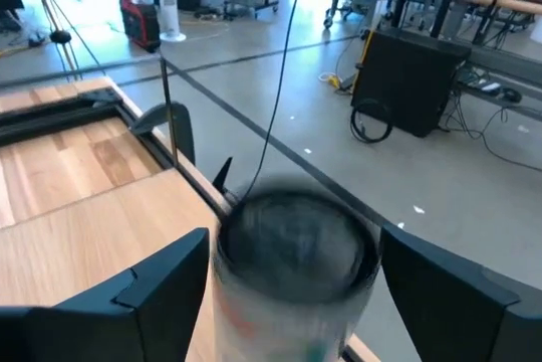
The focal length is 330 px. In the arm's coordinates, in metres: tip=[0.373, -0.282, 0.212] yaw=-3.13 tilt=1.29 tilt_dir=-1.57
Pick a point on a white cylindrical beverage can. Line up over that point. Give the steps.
White cylindrical beverage can: at (294, 272)
Where the gripper would land: (298, 237)
Offset right in the picture: about -0.003 m
Offset up in the picture: about -0.017 m
Picture right, in the arm's axes = (cos(yaw), sin(yaw)) = (cos(-3.13), sin(-3.13)) = (-1.000, -0.012)
Picture up, in the arm's axes = (-sin(yaw), cos(yaw)) = (0.012, -1.000)
Move = offset right * picture right + offset up * picture up = -0.003 * (-1.000, -0.012) + (-0.017) * (0.012, -1.000) = (0.003, 0.017) m
Goal = tip + move = (0.373, -0.282) + (0.003, 0.017) = (0.376, -0.265) m
Distance to move = sqrt(0.003^2 + 0.017^2) = 0.017 m
Lined up to begin with (within 0.02 m)? 0.017 < 0.02, so yes
